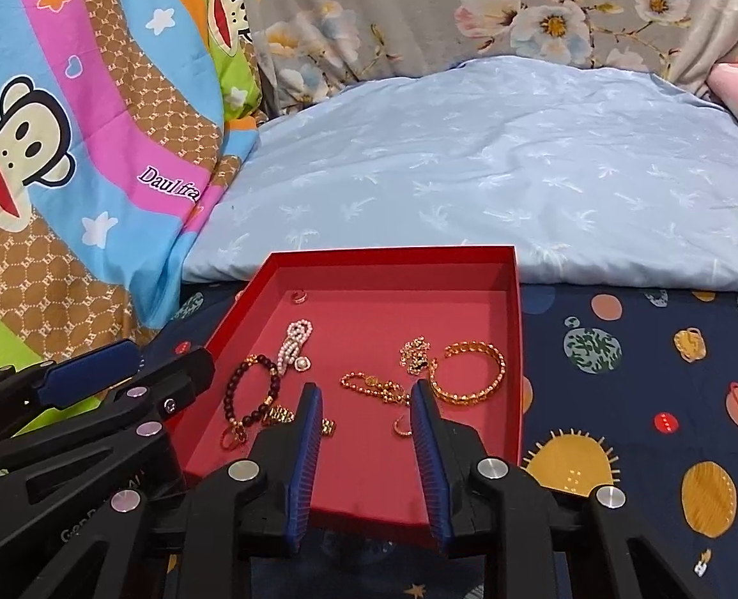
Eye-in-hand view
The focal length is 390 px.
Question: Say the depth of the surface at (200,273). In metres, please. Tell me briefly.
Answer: From the viewpoint of this photo, the surface at (200,273) is 0.451 metres away.

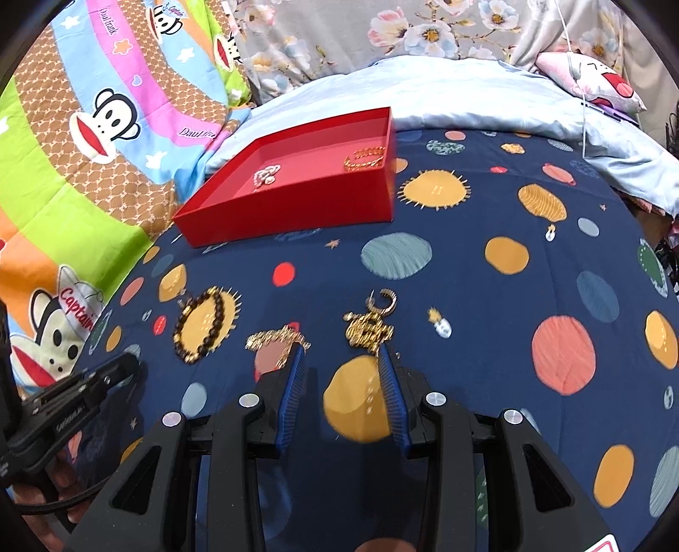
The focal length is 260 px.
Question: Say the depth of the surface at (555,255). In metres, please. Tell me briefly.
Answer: From the viewpoint of this photo, the surface at (555,255) is 0.146 metres away.

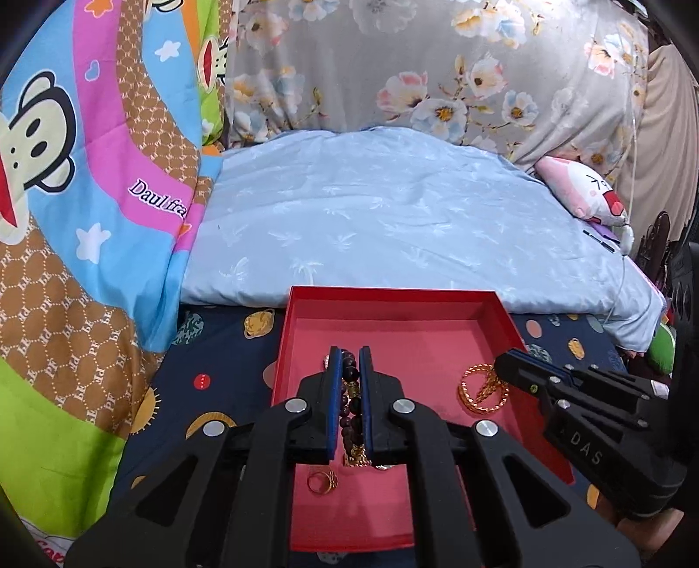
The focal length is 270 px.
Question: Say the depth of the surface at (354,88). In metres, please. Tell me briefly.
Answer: From the viewpoint of this photo, the surface at (354,88) is 0.768 metres away.

